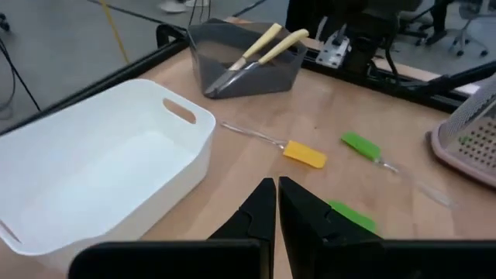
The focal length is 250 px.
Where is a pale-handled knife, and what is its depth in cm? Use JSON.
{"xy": [231, 76], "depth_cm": 42.7}
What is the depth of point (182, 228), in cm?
26.8
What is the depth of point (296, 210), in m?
0.075
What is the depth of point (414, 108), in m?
0.499
